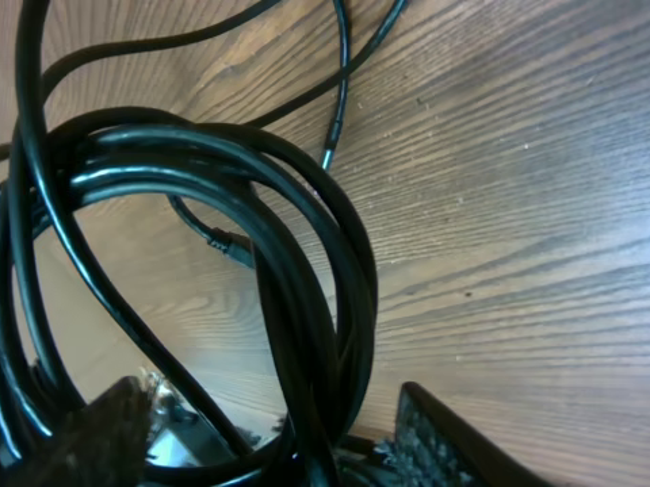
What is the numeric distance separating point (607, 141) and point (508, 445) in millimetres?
245

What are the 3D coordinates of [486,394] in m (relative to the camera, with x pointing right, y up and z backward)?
(0.109, -0.103, -0.312)

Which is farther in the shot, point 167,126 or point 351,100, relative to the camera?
point 351,100

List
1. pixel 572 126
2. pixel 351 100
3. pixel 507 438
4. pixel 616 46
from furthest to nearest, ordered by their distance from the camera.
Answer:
pixel 507 438, pixel 351 100, pixel 572 126, pixel 616 46

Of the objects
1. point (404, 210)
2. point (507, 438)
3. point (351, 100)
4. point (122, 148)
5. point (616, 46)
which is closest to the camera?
point (122, 148)

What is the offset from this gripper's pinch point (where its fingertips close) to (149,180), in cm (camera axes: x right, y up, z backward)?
(-3.0, 4.9, -0.3)

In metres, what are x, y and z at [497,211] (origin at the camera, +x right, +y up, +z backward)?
(0.083, 0.015, -0.222)

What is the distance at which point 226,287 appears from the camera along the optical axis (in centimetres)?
43.9

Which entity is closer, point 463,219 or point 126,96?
point 463,219

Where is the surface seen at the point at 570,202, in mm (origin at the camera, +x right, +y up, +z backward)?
(105, 18, -201)

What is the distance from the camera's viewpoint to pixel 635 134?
0.567 feet

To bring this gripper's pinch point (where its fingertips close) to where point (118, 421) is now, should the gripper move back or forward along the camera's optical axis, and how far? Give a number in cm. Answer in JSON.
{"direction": "back", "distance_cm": 2.5}

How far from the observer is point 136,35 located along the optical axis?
11.26 inches

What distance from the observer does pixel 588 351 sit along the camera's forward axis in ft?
0.799

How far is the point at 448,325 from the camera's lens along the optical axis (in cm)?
29.0

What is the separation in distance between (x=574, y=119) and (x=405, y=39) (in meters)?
0.075

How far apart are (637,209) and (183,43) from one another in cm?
25.0

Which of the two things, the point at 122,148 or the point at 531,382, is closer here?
the point at 122,148

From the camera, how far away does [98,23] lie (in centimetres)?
30.1

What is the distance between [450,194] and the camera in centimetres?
23.1

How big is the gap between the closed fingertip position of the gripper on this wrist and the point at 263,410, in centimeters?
56.3

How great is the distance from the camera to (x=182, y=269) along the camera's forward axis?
477mm

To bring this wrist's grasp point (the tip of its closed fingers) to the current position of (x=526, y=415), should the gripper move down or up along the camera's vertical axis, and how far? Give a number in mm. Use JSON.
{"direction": "down", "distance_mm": 79}

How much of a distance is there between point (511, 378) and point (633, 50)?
0.652 ft

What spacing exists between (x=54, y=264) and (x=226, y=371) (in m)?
0.443

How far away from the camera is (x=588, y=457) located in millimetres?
295

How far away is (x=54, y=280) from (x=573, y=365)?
33.08 inches
